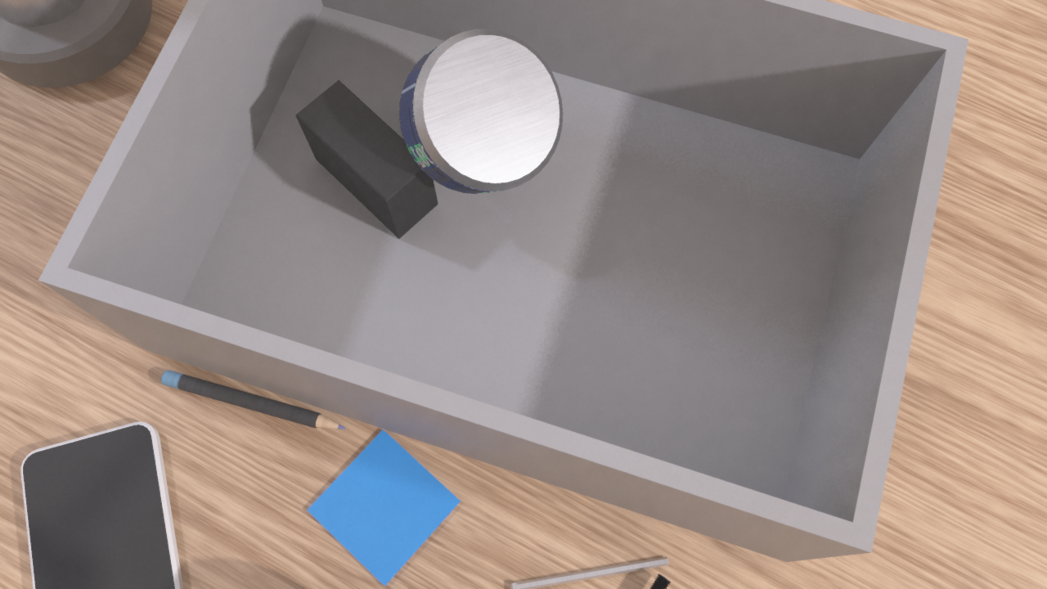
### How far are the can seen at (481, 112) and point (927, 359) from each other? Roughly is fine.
294 mm or so.

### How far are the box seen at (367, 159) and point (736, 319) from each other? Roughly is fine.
231 mm or so.

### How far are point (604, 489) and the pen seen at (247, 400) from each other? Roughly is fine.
206 mm or so.

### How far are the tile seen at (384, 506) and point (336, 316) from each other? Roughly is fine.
113 mm or so.

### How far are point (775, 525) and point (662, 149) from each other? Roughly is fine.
260 mm or so.

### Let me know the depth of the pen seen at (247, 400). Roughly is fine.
It's about 491 mm away.

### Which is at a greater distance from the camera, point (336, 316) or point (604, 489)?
I think point (336, 316).

